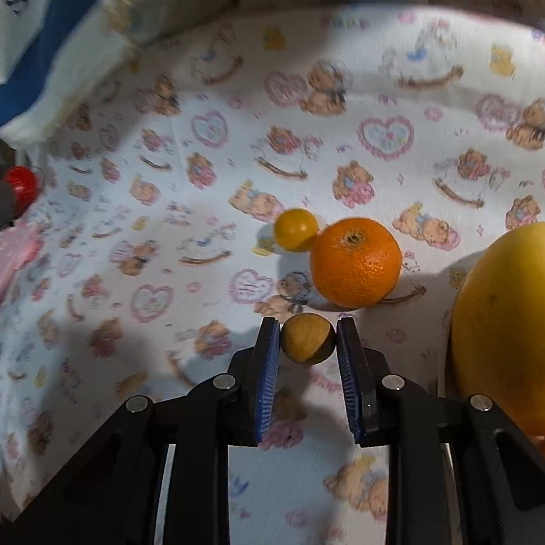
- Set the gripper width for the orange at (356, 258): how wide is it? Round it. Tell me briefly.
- Close to 5cm.
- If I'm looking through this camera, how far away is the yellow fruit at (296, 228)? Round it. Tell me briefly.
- Somewhere near 18cm.
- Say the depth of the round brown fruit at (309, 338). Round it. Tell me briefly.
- Around 12cm.
